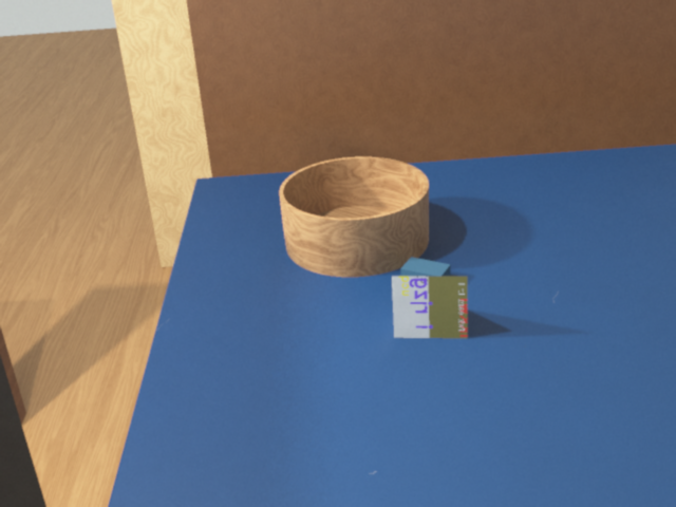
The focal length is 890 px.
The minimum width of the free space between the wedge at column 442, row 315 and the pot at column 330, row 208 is 5.9 cm.
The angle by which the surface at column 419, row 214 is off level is 89 deg.
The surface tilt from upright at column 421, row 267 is 88 deg.
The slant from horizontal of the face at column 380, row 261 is 88 deg.
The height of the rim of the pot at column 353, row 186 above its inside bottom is 5.2 cm.
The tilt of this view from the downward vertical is 61 deg.
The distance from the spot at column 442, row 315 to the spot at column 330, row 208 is 24.7 cm.
